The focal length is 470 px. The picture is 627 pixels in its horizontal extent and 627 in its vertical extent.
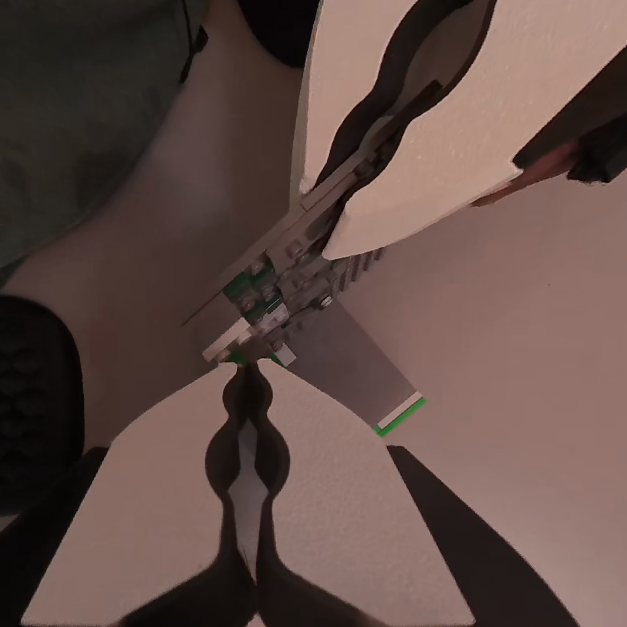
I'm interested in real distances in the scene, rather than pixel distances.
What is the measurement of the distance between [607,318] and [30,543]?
10.83 inches

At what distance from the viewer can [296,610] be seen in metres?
0.062

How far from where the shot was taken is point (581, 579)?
23.4cm

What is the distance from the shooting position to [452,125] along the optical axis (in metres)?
0.125

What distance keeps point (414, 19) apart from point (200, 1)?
0.662 ft

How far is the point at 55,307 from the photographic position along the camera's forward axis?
0.268m

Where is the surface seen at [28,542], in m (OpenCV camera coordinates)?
(-0.046, 0.036, 0.063)

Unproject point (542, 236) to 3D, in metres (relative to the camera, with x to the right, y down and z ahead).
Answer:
(0.112, -0.033, 0.273)

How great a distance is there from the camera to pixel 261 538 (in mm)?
71

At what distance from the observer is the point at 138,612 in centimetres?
5.5

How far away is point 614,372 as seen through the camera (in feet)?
0.844

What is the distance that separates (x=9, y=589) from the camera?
56 mm

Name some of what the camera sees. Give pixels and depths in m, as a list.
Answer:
- lego build (270, 304): 0.163 m
